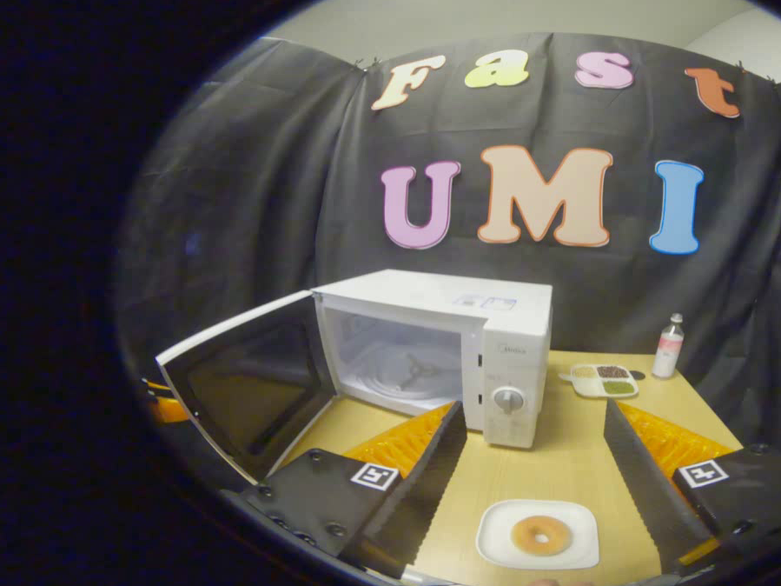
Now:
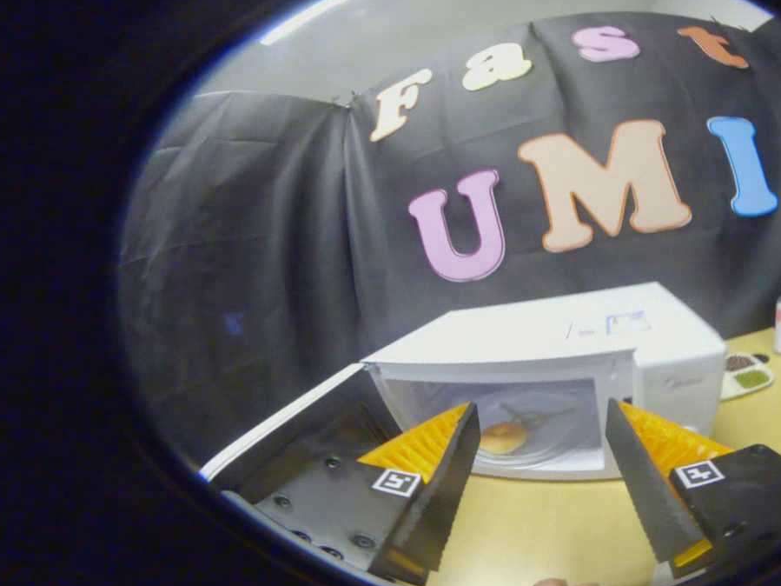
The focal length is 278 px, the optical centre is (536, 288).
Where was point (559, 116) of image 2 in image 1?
[529, 129]
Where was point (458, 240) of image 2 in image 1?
[413, 212]
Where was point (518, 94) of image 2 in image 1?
[504, 100]
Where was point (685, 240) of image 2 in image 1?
[598, 260]
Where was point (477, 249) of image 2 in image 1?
[426, 224]
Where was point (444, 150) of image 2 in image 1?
[426, 134]
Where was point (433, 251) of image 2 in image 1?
[390, 217]
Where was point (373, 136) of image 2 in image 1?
[375, 105]
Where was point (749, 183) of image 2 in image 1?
[674, 224]
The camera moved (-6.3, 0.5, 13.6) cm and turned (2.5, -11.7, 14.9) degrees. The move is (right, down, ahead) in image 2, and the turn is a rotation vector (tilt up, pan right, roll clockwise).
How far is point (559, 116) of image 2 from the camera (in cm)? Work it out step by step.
In image 1: (529, 129)
Lens distortion: too large to triangulate
Depth ≈ 57.9 cm
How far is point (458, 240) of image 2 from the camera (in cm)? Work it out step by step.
In image 1: (413, 212)
Lens distortion: too large to triangulate
Depth ≈ 68.1 cm
